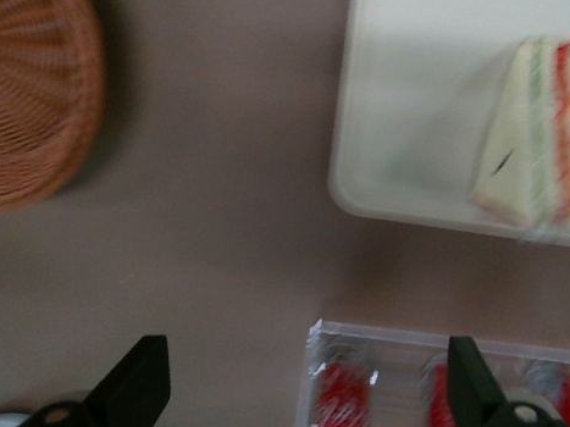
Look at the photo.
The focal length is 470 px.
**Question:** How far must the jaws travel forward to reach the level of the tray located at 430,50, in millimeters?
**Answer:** 233 millimeters

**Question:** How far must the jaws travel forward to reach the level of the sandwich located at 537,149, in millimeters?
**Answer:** 164 millimeters

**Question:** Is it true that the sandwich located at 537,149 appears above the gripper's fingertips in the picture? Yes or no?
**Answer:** yes

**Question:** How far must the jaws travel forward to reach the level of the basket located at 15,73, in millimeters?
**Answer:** 258 millimeters

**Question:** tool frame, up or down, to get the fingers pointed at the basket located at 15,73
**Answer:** up

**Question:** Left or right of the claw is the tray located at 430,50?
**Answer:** right

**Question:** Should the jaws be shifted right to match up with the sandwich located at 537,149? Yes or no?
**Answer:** yes

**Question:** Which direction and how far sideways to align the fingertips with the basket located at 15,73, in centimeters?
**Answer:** left: 26.8 centimeters

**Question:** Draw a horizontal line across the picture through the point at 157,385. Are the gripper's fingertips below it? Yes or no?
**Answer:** no

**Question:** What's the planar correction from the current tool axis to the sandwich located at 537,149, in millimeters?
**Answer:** right: 141 millimeters, up: 53 millimeters

